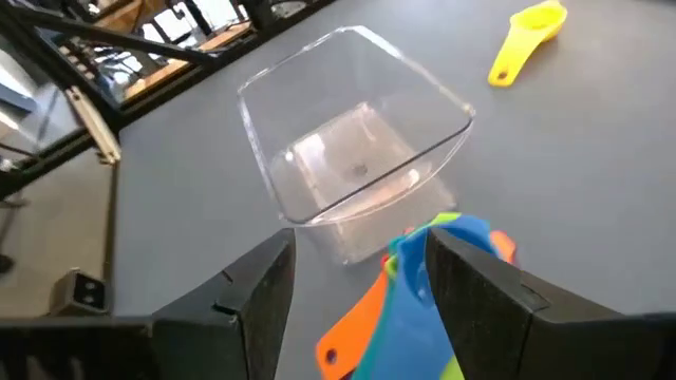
> Estimate the gripper-frame move that brings the fingertips to the yellow cup located at x=527, y=38. Round it. Reply in plain English.
20 cm to the right, 8 cm up and 33 cm forward to reach the yellow cup located at x=527, y=38.
